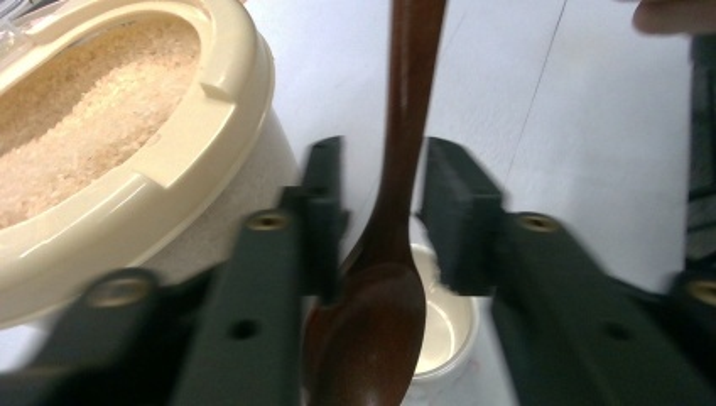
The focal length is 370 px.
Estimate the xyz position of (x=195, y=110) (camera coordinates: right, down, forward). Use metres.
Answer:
(-0.062, -0.035, 0.139)

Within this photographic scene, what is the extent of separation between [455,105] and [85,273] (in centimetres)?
28.7

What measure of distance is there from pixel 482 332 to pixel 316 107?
244mm

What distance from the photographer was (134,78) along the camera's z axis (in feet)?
0.681

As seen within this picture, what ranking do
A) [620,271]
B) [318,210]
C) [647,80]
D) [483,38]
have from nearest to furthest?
[318,210]
[620,271]
[647,80]
[483,38]

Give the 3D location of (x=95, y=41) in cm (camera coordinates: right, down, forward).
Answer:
(-15.4, -9.5, 21.3)

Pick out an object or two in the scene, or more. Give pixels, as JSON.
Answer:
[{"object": "rice container", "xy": [127, 153]}]

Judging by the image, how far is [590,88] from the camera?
0.304m

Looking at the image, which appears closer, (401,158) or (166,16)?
(401,158)

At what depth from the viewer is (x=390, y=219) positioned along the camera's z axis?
0.104 m

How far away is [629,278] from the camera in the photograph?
21.8cm

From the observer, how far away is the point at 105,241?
0.118 m

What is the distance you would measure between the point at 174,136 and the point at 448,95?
0.837ft

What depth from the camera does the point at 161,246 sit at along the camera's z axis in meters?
0.131

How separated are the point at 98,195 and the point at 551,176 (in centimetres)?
26.9

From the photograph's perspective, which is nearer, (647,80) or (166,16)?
(166,16)

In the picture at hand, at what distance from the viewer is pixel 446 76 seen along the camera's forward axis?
344 mm

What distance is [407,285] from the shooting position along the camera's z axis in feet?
0.375
